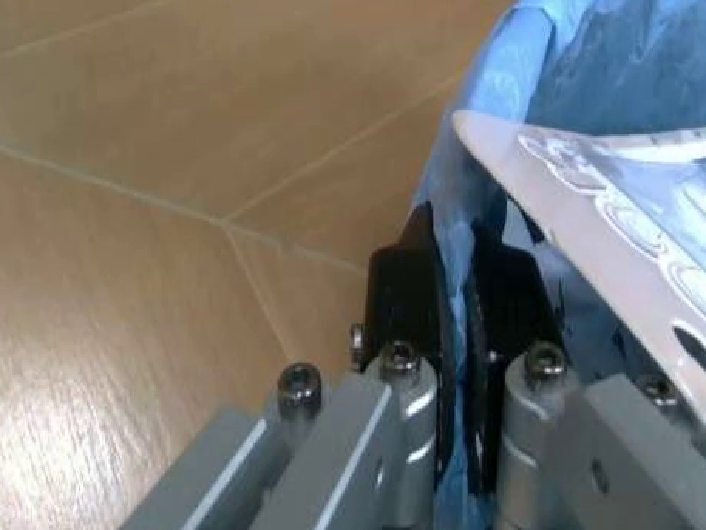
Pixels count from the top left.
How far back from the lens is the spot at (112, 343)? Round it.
0.31 m.
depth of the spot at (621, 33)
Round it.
0.14 m.
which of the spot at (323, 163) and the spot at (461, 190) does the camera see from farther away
The spot at (323, 163).
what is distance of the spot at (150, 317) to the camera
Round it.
0.32 m.
